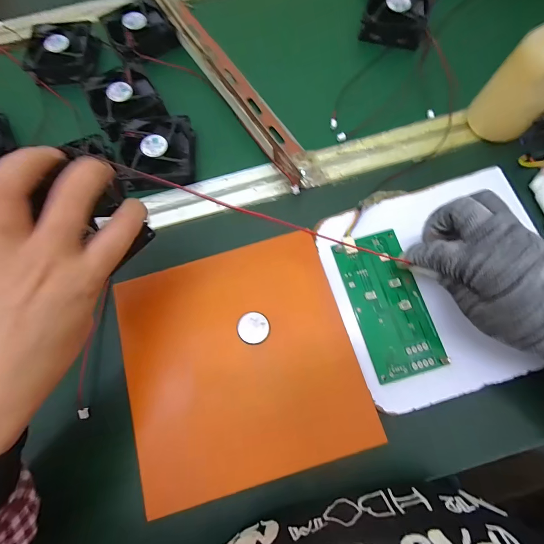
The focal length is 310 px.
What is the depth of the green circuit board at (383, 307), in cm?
28.4
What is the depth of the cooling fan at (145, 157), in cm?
35.3
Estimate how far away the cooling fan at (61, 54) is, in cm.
40.5
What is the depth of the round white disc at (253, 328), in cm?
28.2
